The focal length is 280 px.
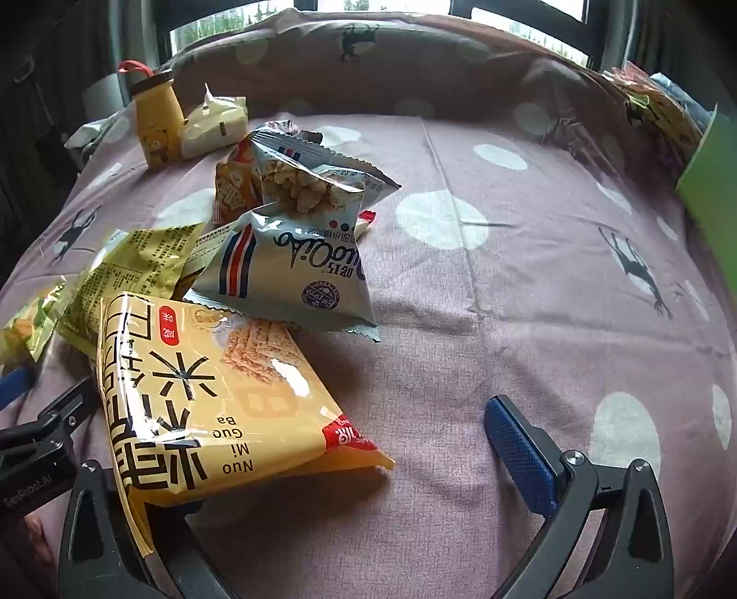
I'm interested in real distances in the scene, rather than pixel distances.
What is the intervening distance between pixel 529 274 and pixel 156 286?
20.7 cm

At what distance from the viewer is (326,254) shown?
0.092 meters

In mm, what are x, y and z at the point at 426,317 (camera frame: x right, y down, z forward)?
(28, 1, 130)

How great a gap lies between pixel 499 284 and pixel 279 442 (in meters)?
0.136

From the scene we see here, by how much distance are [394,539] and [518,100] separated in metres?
0.560

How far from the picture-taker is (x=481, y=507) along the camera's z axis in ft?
0.258

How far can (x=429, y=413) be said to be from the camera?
0.103 m

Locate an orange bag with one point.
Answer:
[236,184]

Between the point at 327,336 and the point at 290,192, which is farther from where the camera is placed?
the point at 327,336

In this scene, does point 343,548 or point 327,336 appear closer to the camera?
point 343,548

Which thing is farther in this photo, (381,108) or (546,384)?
(381,108)

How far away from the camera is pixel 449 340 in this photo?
123 millimetres

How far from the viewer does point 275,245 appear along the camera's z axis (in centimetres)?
8.9

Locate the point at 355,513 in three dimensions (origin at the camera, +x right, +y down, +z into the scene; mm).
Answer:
(-4, 67, 79)

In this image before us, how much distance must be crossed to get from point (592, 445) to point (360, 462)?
105 millimetres

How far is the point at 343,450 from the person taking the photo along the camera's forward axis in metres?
0.074

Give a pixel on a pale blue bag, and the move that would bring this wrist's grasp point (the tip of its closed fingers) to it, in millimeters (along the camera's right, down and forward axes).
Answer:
[294, 267], offset (-25, -52, -37)

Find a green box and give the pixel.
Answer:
(710, 184)

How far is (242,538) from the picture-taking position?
70 mm

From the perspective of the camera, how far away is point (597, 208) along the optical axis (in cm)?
22.5
